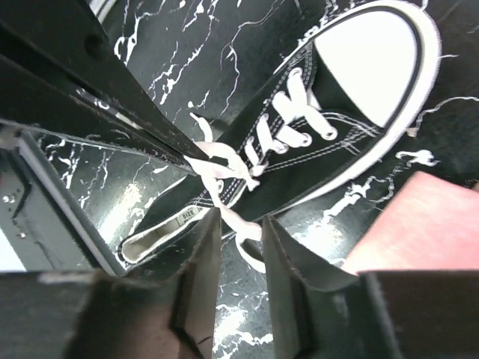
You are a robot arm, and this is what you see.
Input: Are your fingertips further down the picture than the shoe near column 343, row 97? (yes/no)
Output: Yes
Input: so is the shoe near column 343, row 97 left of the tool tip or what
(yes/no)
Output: No
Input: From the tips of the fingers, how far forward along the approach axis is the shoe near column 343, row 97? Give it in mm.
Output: 68 millimetres
